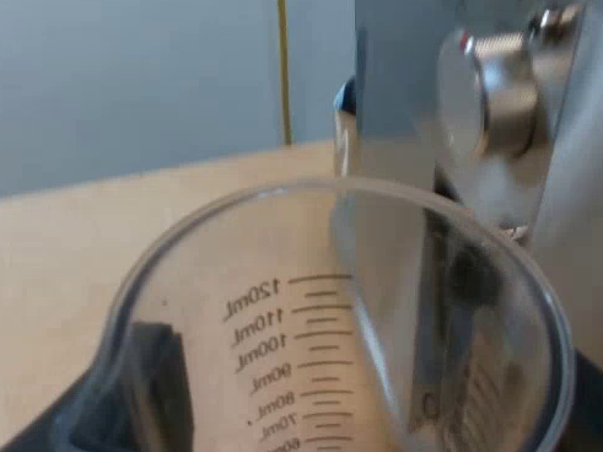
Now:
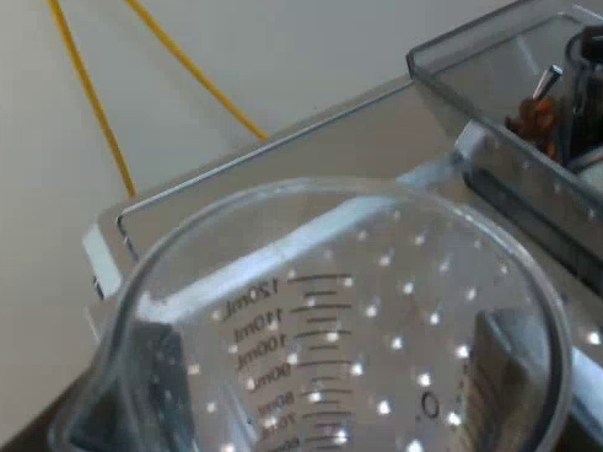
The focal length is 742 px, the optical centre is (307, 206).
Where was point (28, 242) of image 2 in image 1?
[167, 32]
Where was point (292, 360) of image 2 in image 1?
moved
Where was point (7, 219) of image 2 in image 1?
[155, 0]
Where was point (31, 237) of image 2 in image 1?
[171, 28]
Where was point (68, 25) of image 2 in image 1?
out of view
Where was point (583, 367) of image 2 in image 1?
on the gripper
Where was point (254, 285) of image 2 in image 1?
moved
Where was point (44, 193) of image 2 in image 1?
out of view
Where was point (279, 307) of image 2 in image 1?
moved
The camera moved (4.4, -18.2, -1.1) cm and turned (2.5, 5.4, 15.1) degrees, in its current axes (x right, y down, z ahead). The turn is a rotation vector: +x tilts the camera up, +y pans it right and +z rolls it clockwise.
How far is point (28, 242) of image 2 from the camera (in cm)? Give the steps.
In image 1: (167, 32)
Lens distortion: small
Without the rotation = (167, 32) rotated by (-2.5, -5.4, -15.1) degrees = (58, 114)
Parallax in y = 114 - 242 = -128 px
Pixels from centre = 114 - 206 = -92 px
Depth = (focal length * move down - pixels from centre * move ahead) / parallax = (742 * (-18.2) - (-92) * (-1.1)) / (-128) = (-13504.4 - 101.2) / (-128) = -13605.6 / (-128) = 106.3 cm
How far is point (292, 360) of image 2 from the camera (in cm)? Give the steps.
In image 1: it moved, so can't triangulate
Depth by eye ~ 12.1 cm
